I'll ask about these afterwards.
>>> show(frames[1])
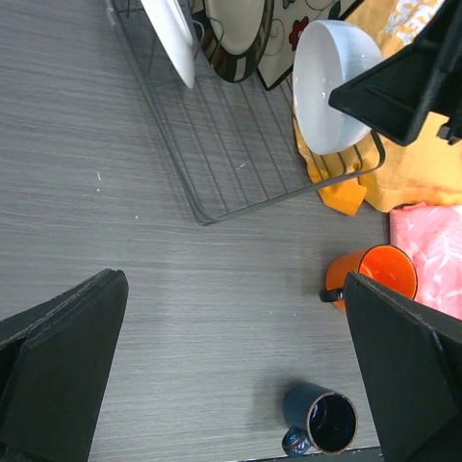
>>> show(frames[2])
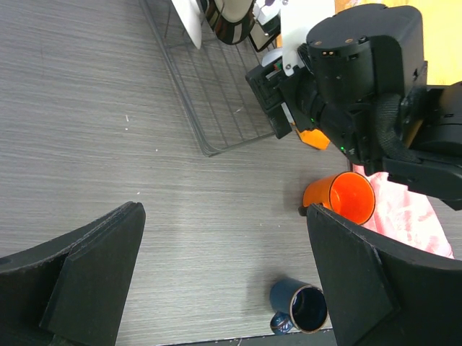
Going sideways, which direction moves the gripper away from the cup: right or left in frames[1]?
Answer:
left
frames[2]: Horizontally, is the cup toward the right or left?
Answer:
right
